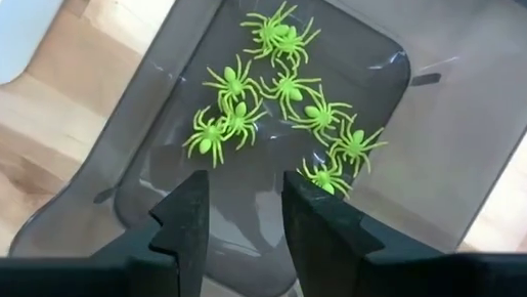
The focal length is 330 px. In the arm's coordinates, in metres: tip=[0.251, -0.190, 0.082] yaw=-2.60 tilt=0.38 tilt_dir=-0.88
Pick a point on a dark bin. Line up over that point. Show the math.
Dark bin: at (428, 145)
Spot straight below the gripper: (248, 169)
Offset right in the picture ≈ 0.103 m
Offset up in the picture ≈ 0.014 m
Picture right, in the arm's axes = (cos(yaw), sin(yaw)) = (cos(-2.60), sin(-2.60)) = (-0.857, -0.516)
Picture up, in the arm's axes = (-sin(yaw), cos(yaw)) = (0.516, -0.857)
Move = offset right × picture right + offset up × picture up = 0.103 × (-0.857, -0.516) + 0.014 × (0.516, -0.857) = (-0.081, -0.065) m
Goal = tip + move = (0.251, -0.190) + (-0.081, -0.065) = (0.170, -0.255) m
Distance to move = √((-0.081)² + (-0.065)²) = 0.104 m
Lined up already (within 0.02 m)? 0.104 ≥ 0.02, so no
